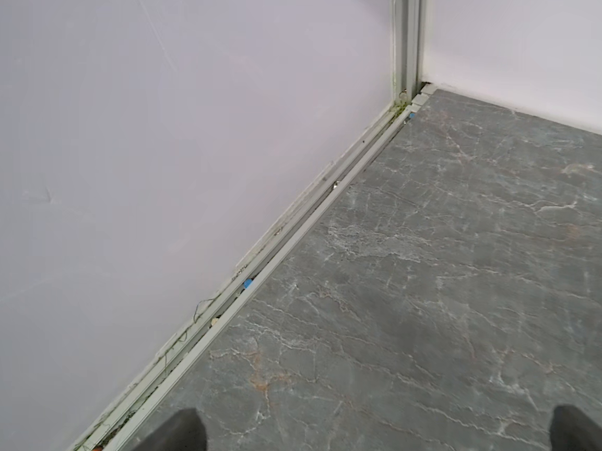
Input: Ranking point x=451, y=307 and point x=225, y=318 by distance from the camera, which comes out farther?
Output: Point x=225, y=318.
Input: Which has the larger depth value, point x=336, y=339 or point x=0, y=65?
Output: Point x=336, y=339.
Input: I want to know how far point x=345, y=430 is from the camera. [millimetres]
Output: About 242 millimeters.
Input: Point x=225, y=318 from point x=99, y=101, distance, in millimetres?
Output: About 174 millimeters.
